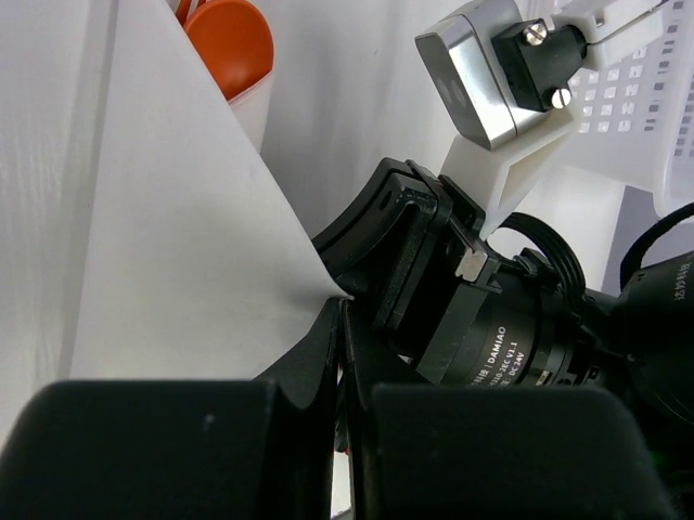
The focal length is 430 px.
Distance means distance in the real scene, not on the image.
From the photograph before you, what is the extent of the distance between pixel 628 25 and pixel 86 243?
0.186 meters

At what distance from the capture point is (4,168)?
0.139 meters

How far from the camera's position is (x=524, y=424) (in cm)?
3.2

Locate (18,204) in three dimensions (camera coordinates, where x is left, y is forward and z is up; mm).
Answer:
(112, 143, 20)

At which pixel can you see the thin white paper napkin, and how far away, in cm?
[185,249], 17.8 cm

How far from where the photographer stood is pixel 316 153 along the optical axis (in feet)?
0.696

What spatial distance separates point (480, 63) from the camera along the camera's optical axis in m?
0.122

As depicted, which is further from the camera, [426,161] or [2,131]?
[426,161]

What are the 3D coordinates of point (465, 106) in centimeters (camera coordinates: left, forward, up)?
(-3.7, 13.5, 5.0)

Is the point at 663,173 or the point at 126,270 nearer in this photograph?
the point at 126,270

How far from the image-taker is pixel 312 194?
21.6 centimetres

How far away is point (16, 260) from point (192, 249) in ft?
0.196

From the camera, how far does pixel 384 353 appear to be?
99 millimetres

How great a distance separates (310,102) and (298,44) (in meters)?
0.025

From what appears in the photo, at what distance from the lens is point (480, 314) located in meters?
0.145

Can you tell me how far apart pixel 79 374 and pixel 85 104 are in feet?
0.333

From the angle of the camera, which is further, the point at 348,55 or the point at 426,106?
the point at 426,106

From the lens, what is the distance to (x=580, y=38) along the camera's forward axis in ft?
0.373
